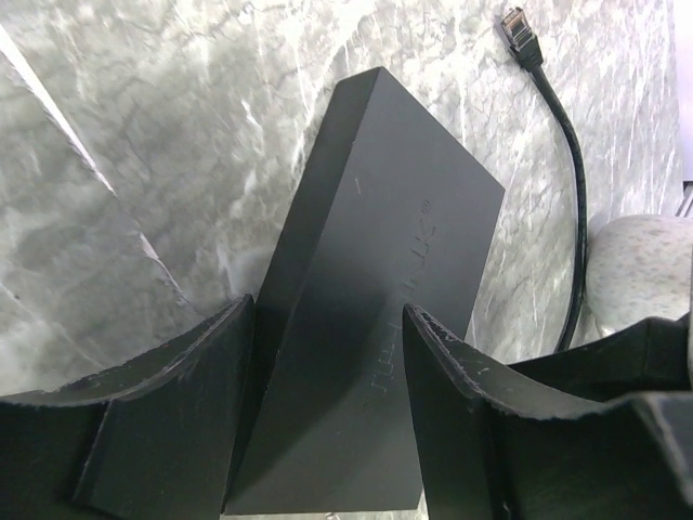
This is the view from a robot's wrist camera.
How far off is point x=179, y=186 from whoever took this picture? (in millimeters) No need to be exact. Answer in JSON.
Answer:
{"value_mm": 135}
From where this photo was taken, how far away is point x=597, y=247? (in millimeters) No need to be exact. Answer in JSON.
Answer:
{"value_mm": 332}
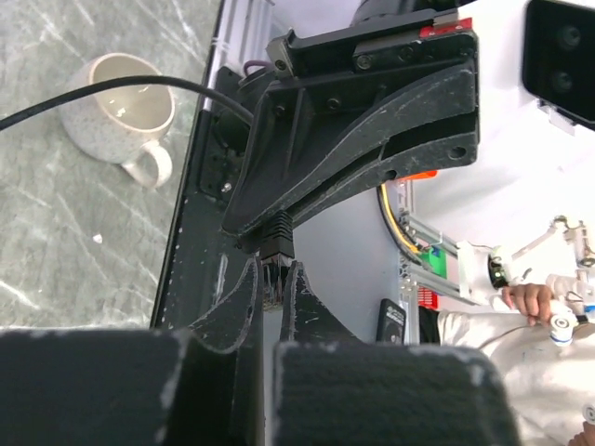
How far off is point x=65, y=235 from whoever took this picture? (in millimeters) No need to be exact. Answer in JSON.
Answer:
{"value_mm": 348}
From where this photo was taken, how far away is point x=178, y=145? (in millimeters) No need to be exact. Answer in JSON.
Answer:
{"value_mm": 456}
